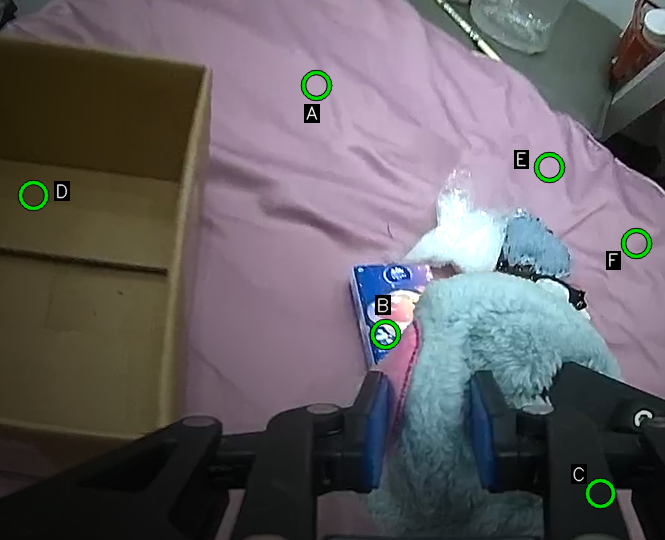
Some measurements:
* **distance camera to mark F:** 438 mm.
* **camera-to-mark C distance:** 68 mm.
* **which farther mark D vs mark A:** Mark A.
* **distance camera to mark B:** 308 mm.
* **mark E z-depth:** 465 mm.
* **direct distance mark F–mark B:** 272 mm.
